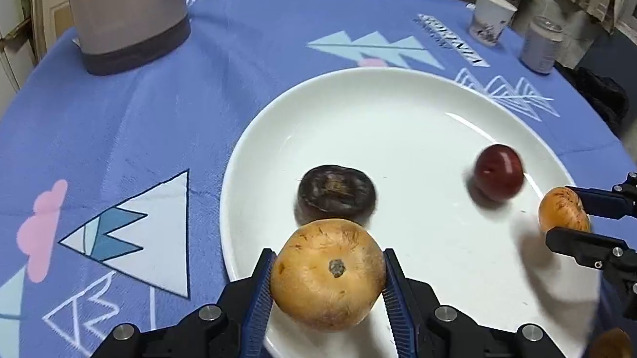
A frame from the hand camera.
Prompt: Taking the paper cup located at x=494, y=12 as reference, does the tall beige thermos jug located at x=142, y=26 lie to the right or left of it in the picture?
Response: left

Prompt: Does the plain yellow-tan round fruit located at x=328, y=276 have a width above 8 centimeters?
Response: no

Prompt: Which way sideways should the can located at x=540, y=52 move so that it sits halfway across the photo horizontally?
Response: left

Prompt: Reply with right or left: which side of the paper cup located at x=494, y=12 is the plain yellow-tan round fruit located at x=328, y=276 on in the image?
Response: left

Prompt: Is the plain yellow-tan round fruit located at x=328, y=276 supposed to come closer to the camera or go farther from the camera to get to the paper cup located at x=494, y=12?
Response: farther

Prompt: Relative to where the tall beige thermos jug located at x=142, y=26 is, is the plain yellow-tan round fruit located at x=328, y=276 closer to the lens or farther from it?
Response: closer

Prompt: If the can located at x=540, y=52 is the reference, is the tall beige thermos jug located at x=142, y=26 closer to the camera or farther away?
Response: closer

